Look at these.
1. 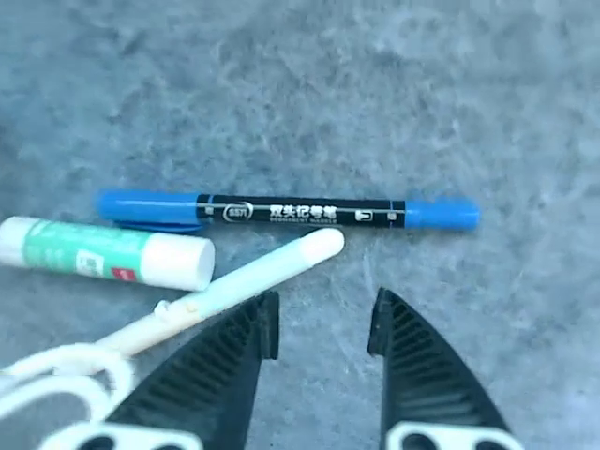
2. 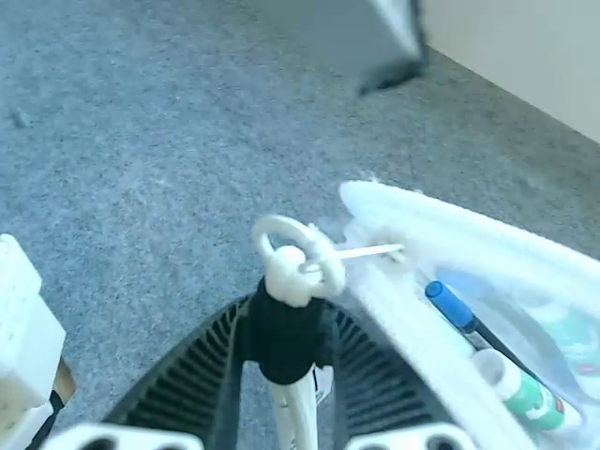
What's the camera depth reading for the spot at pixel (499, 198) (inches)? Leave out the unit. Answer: 14.5
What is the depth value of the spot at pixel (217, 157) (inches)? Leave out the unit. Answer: 14.0
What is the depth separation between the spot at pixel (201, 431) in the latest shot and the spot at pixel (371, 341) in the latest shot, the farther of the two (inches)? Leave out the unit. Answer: 0.8
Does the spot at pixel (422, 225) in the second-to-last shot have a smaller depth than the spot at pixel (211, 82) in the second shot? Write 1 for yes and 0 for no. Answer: 1
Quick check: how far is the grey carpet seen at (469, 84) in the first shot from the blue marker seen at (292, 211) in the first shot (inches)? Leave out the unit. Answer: 2.9
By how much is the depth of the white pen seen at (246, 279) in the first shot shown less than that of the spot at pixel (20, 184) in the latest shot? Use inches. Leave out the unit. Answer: 6.0
